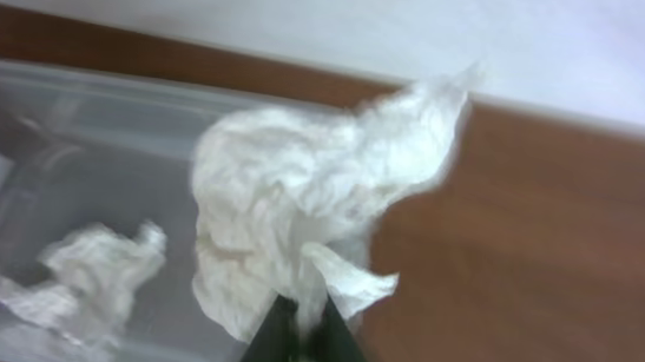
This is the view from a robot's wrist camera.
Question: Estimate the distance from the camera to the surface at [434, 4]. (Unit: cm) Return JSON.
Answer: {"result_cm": 32.2}

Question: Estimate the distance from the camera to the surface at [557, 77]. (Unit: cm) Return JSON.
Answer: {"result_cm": 35.3}

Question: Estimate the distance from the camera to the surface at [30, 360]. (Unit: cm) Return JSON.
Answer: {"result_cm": 29.8}

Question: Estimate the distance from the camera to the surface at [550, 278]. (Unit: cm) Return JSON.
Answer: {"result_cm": 32.9}

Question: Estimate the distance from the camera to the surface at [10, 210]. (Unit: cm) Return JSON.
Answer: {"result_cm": 34.0}

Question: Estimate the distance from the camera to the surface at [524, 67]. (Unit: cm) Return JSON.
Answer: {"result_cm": 35.4}

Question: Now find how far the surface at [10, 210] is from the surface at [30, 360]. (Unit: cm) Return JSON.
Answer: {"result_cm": 13.5}

